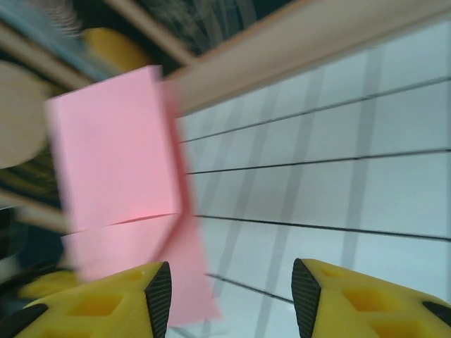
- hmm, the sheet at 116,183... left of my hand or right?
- Left
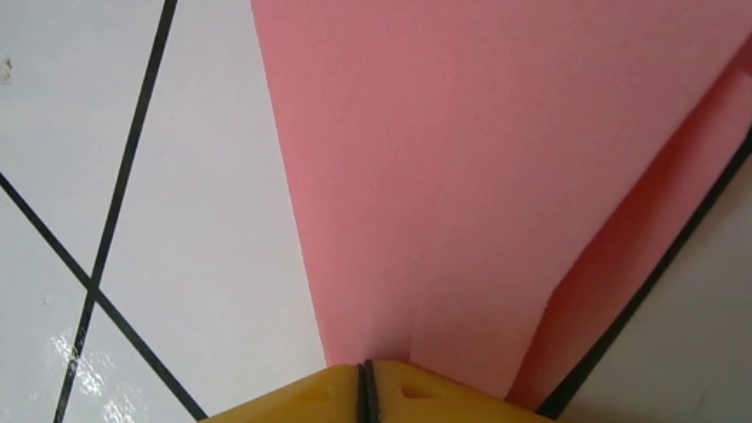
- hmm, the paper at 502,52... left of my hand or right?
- Right
